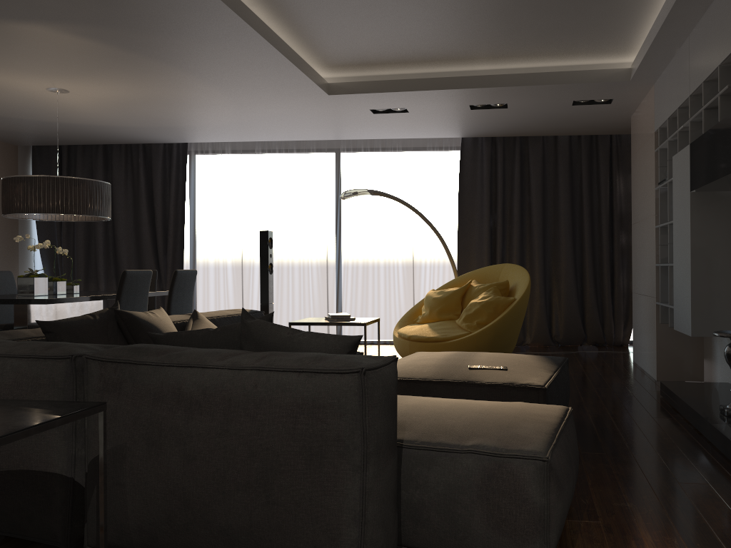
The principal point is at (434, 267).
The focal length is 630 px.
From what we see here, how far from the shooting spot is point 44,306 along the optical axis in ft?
16.7

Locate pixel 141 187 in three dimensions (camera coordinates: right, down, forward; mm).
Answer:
(-3660, -1006, 7850)

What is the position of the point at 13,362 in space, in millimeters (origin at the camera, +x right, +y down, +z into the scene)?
(-1486, 333, 2215)

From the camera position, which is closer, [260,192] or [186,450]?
[186,450]

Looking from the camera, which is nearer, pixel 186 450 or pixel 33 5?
pixel 186 450

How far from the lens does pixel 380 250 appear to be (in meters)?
7.91

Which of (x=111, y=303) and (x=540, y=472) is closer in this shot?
(x=540, y=472)

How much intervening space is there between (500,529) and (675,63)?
3.78 m

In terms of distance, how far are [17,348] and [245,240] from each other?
5.84 meters

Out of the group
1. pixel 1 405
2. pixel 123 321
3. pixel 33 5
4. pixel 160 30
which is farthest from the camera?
pixel 160 30

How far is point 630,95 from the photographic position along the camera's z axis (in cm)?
562

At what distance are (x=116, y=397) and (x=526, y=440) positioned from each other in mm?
1340

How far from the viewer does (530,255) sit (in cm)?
757

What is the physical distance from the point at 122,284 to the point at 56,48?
170 centimetres

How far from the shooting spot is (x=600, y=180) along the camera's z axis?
24.3 feet

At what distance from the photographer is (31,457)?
214 centimetres

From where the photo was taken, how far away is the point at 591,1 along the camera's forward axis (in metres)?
4.08

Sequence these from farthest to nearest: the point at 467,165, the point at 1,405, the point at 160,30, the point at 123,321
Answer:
the point at 467,165, the point at 160,30, the point at 123,321, the point at 1,405

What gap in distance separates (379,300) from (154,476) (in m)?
5.96

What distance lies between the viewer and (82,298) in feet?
16.0

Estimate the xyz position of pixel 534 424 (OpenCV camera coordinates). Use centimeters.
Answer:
(35, 56, 223)

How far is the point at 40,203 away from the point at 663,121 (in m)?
4.96

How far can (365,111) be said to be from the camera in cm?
615
